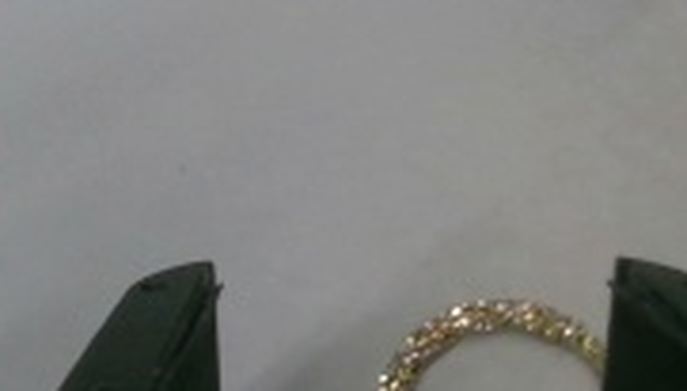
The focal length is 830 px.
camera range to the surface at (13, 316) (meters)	0.133
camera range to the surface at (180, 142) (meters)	0.153
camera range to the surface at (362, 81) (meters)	0.163
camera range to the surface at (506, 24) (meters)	0.173
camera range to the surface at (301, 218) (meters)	0.146
